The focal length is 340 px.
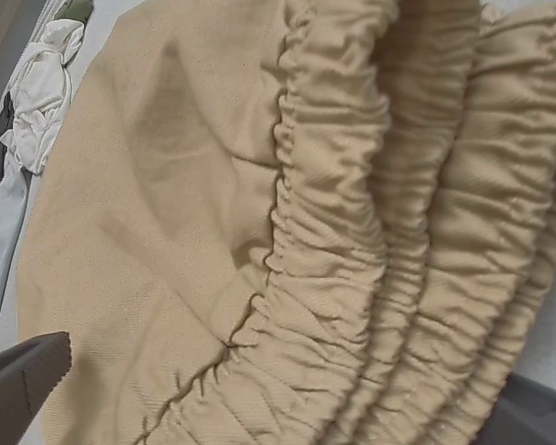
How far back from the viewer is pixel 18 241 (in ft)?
1.199

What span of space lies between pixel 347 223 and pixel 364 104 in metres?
0.021

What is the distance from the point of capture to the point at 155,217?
0.113 m

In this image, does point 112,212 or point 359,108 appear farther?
point 112,212

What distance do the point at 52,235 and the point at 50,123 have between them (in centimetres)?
27.8

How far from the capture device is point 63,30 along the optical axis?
0.361 metres

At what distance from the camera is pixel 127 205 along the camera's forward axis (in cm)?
12.1

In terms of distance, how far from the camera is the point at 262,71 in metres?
0.078

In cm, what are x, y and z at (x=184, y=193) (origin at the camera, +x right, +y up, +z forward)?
(-3.0, 0.9, 10.8)

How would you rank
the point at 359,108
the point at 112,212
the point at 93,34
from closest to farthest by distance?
the point at 359,108 → the point at 112,212 → the point at 93,34

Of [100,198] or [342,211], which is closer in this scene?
[342,211]

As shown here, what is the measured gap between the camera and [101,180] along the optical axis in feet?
0.437

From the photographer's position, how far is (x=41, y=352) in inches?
2.98

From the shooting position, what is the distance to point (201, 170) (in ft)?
0.339

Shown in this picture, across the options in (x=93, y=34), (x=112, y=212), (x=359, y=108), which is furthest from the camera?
(x=93, y=34)

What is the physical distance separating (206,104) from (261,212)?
0.038m

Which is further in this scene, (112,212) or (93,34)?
(93,34)

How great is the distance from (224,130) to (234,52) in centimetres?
2.3

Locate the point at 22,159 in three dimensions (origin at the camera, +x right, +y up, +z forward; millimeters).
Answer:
(-332, 74, 364)

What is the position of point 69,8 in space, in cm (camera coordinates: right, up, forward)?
(-29.5, 30.2, 37.2)

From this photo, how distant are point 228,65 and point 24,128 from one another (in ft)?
1.396

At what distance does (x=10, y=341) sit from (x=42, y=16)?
90.0 cm

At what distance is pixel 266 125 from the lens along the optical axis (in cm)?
7.3
